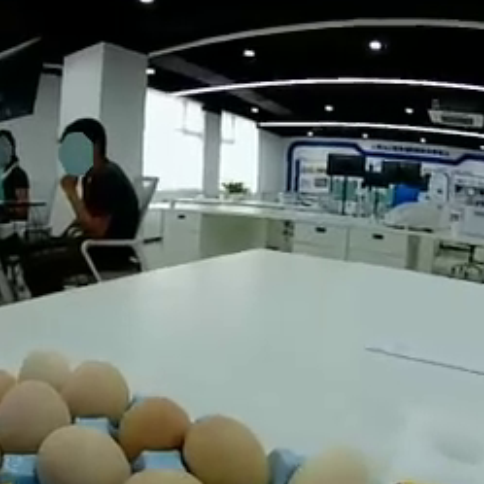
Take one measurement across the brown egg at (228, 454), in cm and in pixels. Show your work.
Actual span ≈ 3.5 cm
Opposite edges: (185, 464), (261, 447)
Span in pixels = √((261 - 185)² + (464 - 447)²) = 78 px
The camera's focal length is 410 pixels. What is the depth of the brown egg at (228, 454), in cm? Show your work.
Depth = focal length · actual span / span in pixels = 410 · 3.5 / 78 = 18.4 cm
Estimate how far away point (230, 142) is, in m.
5.62
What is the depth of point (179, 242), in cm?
330.9
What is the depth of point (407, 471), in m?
0.17
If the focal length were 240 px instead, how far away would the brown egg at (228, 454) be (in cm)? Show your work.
Depth = focal length · actual span / span in pixels = 240 · 3.5 / 78 = 10.8 cm
